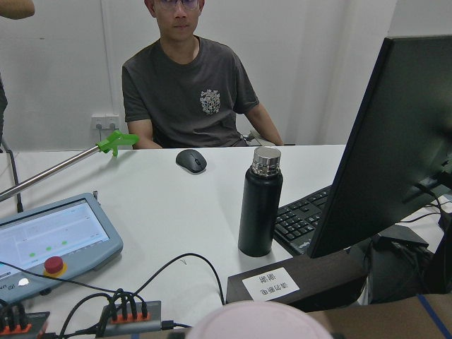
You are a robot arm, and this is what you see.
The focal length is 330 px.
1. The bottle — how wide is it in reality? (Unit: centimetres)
7 centimetres
